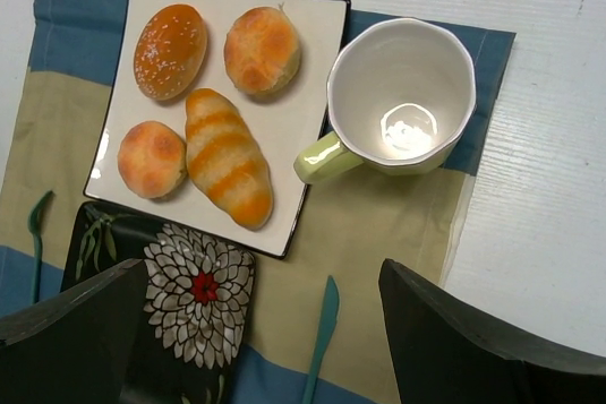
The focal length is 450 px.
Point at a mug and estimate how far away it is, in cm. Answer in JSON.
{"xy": [400, 85], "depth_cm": 31.1}
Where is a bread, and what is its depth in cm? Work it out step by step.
Pixel: (173, 40)
Opposite edges: (147, 96), (192, 7)
Size in the image = √((192 - 147)² + (96 - 7)²) = 100 px
Actual size ≈ 8.4 cm
Depth = focal length · actual size / size in the image = 450 · 8.4 / 100 = 37.8 cm
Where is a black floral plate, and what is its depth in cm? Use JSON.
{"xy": [179, 376], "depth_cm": 40.7}
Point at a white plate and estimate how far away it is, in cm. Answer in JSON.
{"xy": [287, 123], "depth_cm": 37.1}
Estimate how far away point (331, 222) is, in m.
0.361
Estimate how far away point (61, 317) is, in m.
0.092
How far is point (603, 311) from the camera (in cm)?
30.8
